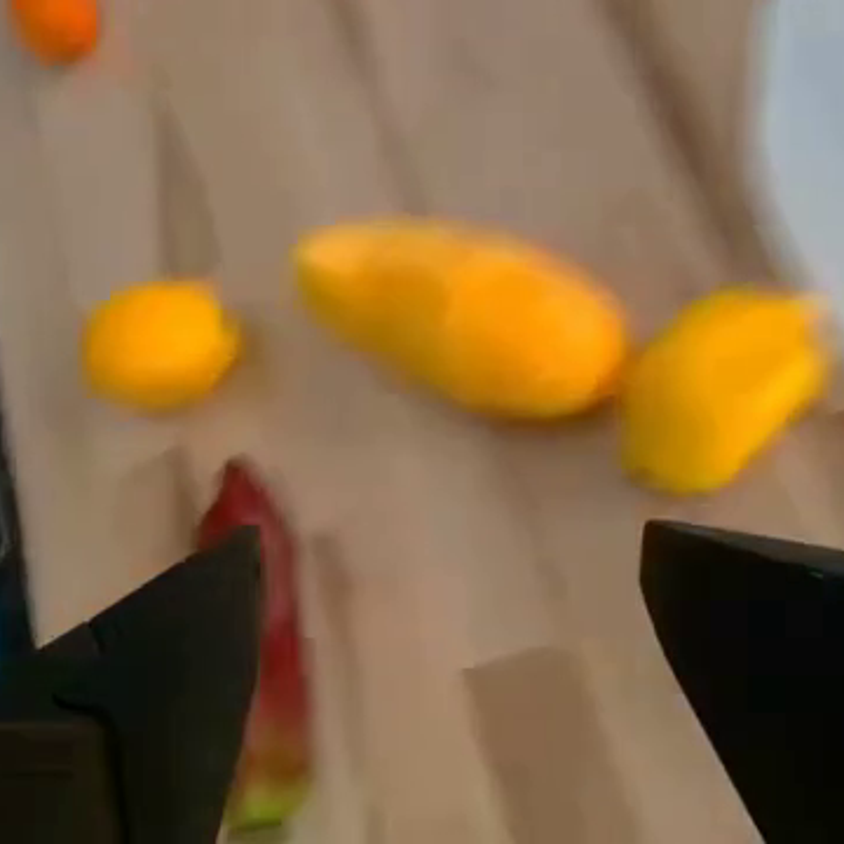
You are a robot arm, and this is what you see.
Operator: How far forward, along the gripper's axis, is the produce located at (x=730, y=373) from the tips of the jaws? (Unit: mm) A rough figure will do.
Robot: Roughly 111 mm
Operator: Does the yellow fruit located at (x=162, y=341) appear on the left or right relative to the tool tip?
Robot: Left
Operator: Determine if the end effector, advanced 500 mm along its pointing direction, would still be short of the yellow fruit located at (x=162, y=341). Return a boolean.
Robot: False
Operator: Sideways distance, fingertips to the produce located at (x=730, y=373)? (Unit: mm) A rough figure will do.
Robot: 86 mm to the right
